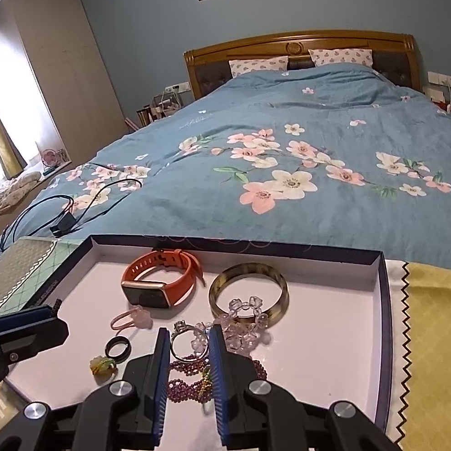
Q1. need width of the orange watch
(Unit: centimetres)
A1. ~7.0 cm.

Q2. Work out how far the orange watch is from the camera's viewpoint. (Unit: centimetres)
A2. ~22.7 cm.

